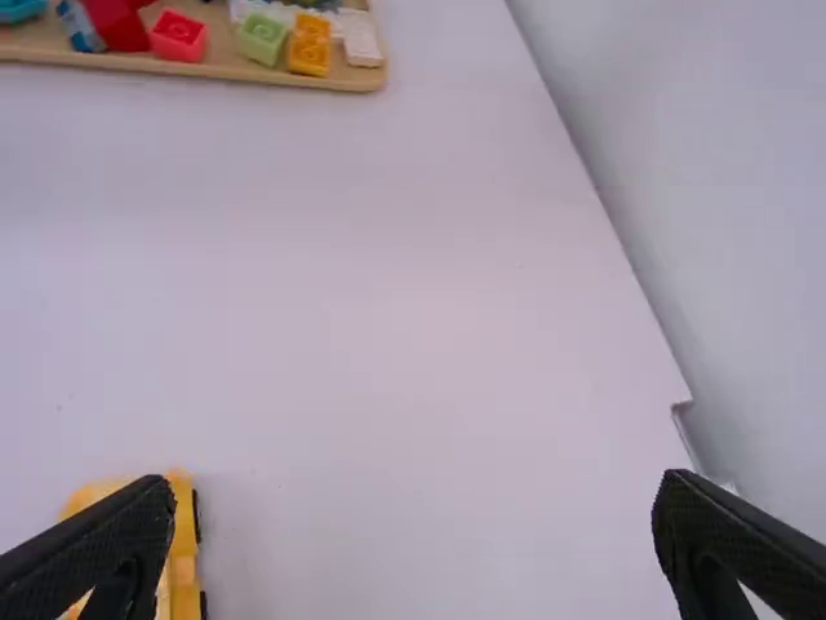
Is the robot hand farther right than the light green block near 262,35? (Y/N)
Y
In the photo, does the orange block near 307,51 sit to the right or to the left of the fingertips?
left
